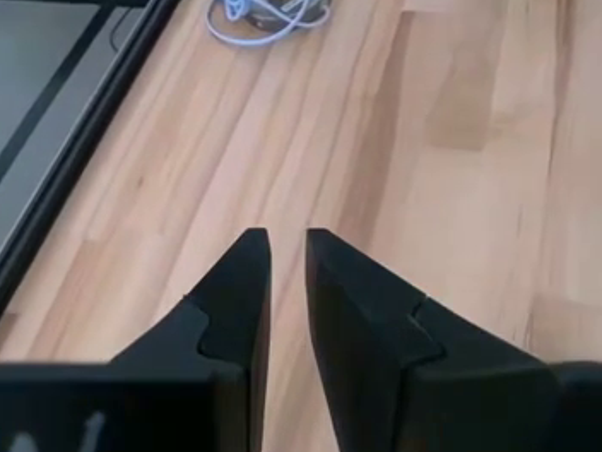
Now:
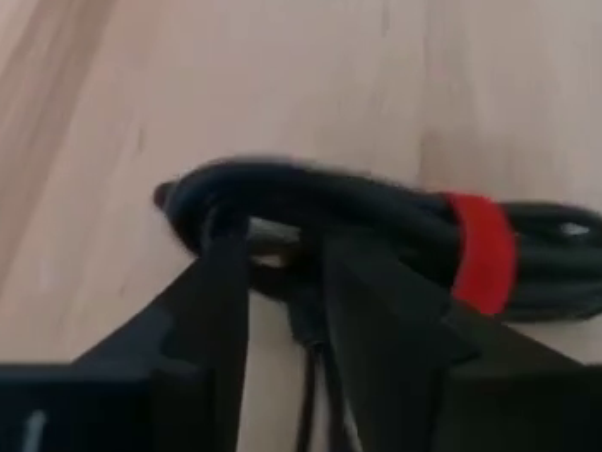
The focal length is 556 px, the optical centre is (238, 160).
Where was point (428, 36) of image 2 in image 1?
[542, 240]
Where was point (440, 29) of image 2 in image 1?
[549, 236]
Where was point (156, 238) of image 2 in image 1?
hidden
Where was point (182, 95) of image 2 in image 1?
[411, 268]
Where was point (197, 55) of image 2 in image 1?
[418, 247]
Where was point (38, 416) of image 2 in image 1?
on the gripper
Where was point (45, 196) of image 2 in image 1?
hidden
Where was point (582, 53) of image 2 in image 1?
out of view
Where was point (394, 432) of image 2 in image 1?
on the gripper
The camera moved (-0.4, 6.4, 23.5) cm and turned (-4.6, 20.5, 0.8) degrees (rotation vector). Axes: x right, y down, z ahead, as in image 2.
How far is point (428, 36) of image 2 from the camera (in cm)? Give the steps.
Match in image 1: (542, 240)
Lens distortion: small
Corrected for the turn = (542, 240) rotated by (4.6, -20.5, -0.8) degrees = (317, 186)
Parallax in y = 186 - 36 = 150 px
Pixels from centre = 186 - 160 = 26 px
Depth = (focal length * move down - pixels from centre * move ahead) / parallax = (556 * 6.4 - 26 * 23.5) / 150 = (3558.4 - 611) / 150 = 2947.4 / 150 = 19.6 cm
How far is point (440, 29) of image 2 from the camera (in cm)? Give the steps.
Match in image 1: (549, 236)
Lens distortion: small
Corrected for the turn = (549, 236) rotated by (4.6, -20.5, -0.8) degrees = (323, 182)
Parallax in y = 182 - 29 = 153 px
Pixels from centre = 182 - 160 = 22 px
Depth = (focal length * move down - pixels from centre * move ahead) / parallax = (556 * 6.4 - 22 * 23.5) / 153 = (3558.4 - 517) / 153 = 3041.4 / 153 = 19.9 cm
